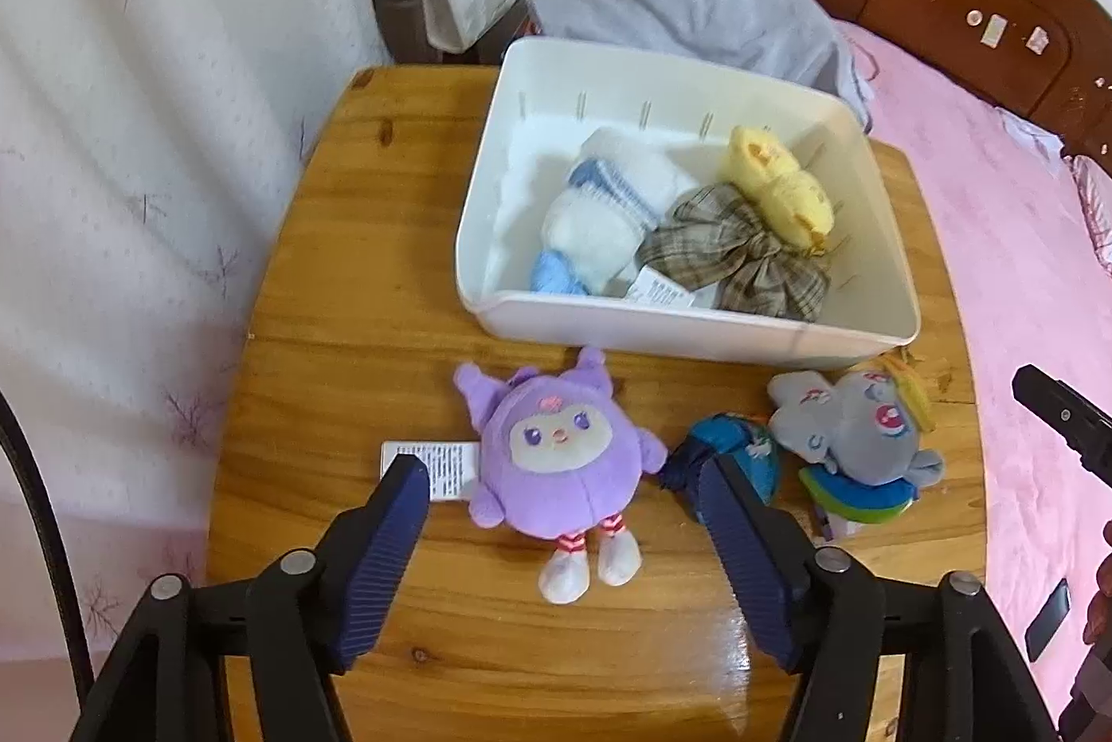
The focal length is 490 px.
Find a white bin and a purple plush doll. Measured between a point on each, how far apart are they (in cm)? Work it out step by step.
White bin: pixel (520, 151), depth ≈ 38.8 cm
Purple plush doll: pixel (565, 460), depth ≈ 24.9 cm
Difference across the image ≈ 22.2 cm
Depth difference = 38.8 − 24.9 = 13.9 cm
Total distance = √(difference across the image² + depth difference²) = √(22.2² + 13.9²) = 26.2 cm
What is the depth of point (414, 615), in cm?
24.7
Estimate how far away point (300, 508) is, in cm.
27.4
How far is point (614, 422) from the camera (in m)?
0.26
